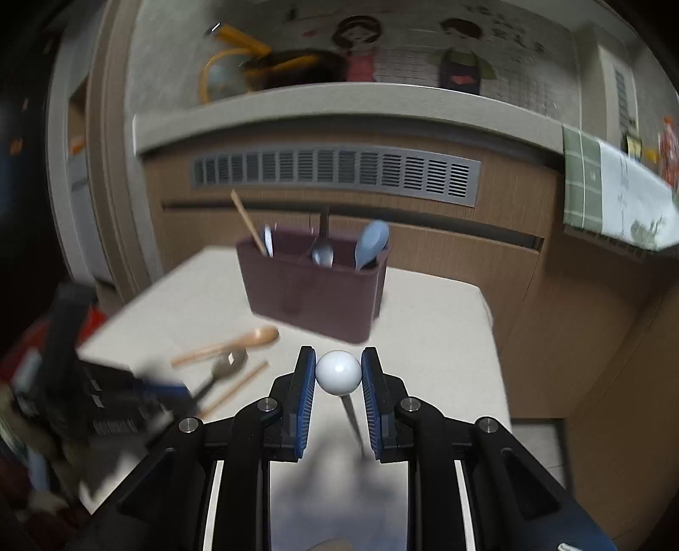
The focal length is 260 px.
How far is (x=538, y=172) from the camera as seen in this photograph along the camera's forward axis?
304mm

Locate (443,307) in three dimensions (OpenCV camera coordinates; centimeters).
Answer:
(16.0, 3.0, 37.5)

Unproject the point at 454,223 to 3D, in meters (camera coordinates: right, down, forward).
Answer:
(0.197, -0.110, 0.403)

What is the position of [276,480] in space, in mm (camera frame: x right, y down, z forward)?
(-51, 159, 168)

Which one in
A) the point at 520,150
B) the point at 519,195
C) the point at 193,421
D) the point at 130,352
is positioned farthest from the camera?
the point at 519,195

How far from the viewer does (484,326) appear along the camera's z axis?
335 mm

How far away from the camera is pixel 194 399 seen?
229mm

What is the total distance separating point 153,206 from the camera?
1.835 feet

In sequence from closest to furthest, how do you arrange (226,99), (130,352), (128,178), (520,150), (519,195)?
(130,352), (520,150), (519,195), (128,178), (226,99)

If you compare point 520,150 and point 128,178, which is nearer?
point 520,150

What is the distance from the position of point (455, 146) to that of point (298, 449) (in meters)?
0.426

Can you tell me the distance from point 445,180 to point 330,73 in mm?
452

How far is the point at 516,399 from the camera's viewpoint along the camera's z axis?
21.23 inches

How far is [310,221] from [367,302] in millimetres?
254

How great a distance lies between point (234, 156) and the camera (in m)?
0.439

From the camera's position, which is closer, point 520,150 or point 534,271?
point 520,150

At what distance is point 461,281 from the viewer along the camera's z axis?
0.439m

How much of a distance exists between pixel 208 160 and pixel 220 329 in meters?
0.368

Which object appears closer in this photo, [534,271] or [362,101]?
[362,101]

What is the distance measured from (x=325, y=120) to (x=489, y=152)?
0.886 feet

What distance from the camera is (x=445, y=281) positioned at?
438 millimetres

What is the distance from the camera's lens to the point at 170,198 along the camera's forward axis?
533mm

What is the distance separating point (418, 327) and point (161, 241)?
696 mm
